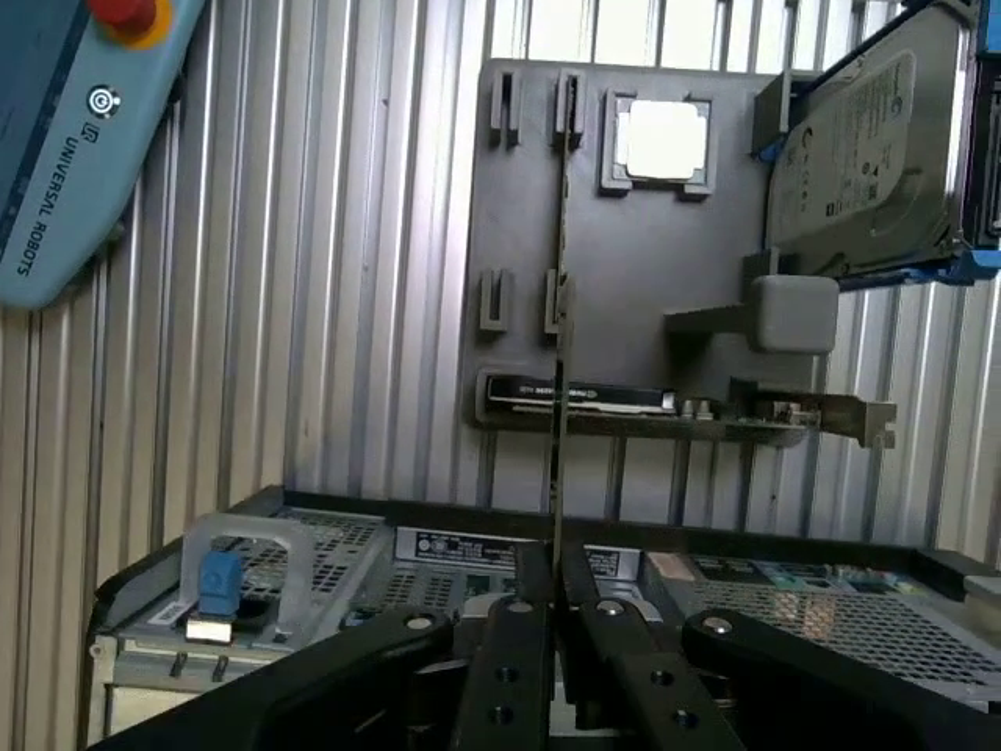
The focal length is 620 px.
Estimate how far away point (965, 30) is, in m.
0.215
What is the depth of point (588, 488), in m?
0.378
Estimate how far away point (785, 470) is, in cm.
37.8
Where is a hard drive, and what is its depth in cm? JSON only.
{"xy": [870, 176], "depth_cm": 26.0}
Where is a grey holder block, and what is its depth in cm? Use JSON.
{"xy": [787, 316], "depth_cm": 22.7}
